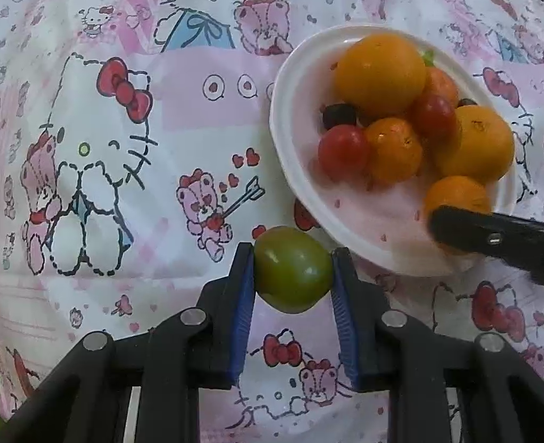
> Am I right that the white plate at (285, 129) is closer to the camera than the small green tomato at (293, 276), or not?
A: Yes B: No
B
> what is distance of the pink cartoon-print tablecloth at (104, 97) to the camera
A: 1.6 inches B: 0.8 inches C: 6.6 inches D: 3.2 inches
C
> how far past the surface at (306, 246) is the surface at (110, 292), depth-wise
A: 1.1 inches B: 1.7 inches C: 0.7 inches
B
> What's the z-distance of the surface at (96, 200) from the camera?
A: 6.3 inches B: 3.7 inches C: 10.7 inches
A
